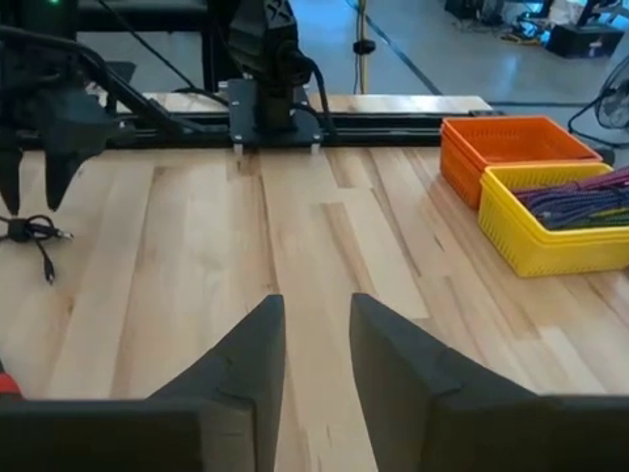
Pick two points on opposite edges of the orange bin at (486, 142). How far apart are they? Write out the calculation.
Actual span ≈ 15.9 cm
Edges: (441, 171), (559, 126)
Apparent span = sqrt((559 - 441)^2 + (171 - 126)^2) = 126 px
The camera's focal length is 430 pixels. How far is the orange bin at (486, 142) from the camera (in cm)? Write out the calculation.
Depth = focal length * actual span / apparent span = 430 * 15.9 / 126 = 54.3 cm
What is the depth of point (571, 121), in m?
2.685
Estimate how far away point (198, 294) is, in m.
0.394
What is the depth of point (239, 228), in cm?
46.6
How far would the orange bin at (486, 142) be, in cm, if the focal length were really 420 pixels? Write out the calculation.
Depth = focal length * actual span / apparent span = 420 * 15.9 / 126 = 53.0 cm
